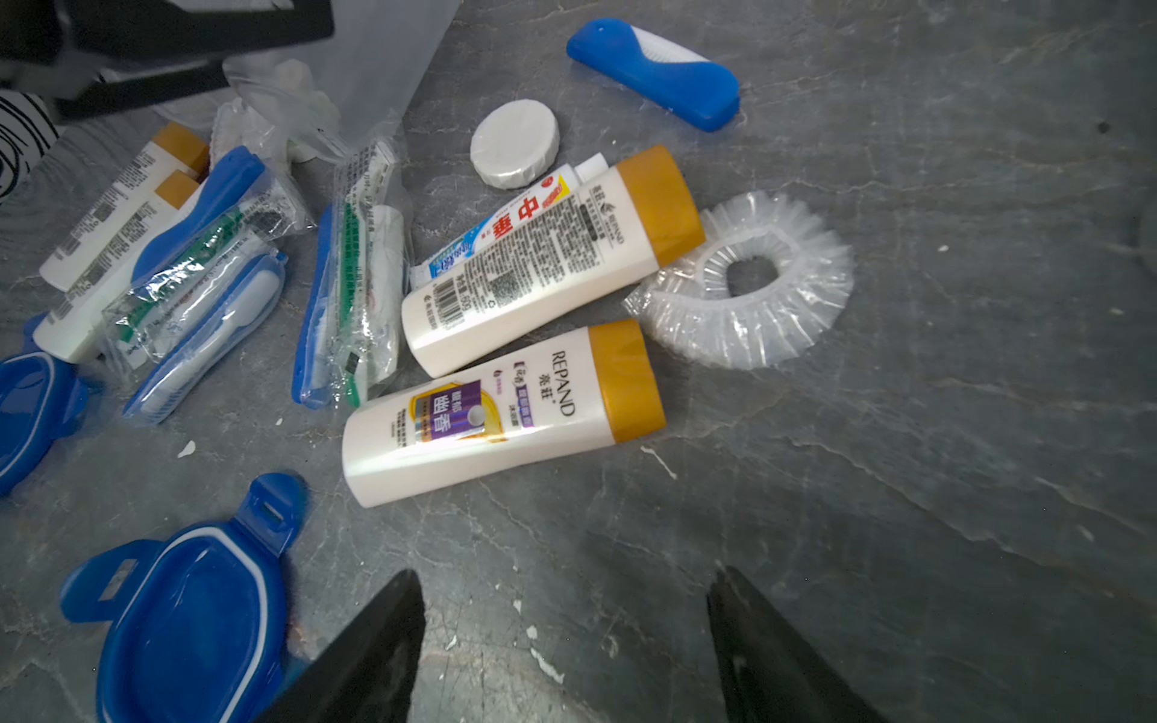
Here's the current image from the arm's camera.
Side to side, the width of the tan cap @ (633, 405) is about 1.8 cm.
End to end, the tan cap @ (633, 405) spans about 3.7 cm.
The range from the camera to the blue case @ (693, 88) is 18.4 cm.
